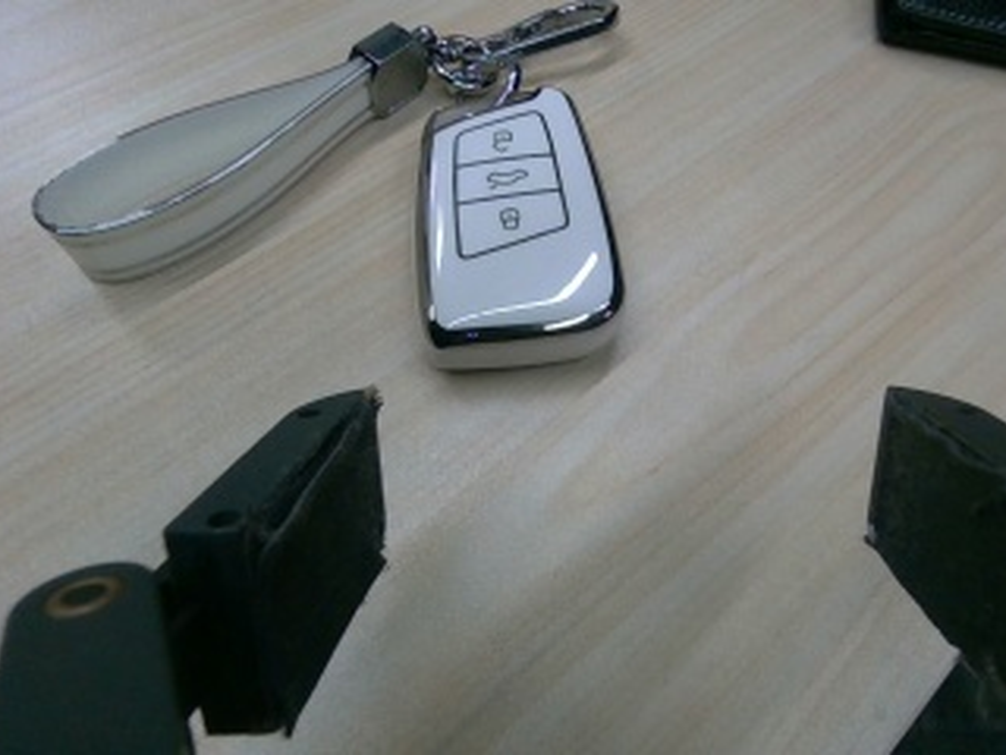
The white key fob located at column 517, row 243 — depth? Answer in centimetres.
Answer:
13.6 cm
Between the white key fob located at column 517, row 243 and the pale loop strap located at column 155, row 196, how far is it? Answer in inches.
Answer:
3.0 in
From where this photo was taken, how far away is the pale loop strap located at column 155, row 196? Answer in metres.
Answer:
0.138 m
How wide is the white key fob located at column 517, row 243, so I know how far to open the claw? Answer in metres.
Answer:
0.039 m
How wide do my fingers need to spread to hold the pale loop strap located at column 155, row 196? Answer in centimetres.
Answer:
2.5 cm
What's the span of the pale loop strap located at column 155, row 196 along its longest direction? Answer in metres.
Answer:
0.089 m
